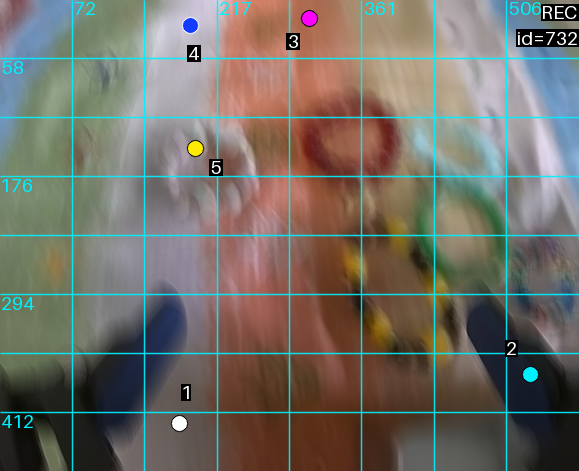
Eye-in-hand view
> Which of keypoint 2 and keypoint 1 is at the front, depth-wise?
keypoint 2
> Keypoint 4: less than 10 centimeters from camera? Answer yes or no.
no
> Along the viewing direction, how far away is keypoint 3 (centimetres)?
27.6 centimeters
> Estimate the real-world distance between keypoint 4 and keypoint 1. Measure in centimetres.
30.8 centimeters
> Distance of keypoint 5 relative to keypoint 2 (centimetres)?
22.0 centimeters
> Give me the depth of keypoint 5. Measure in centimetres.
22.2 centimeters
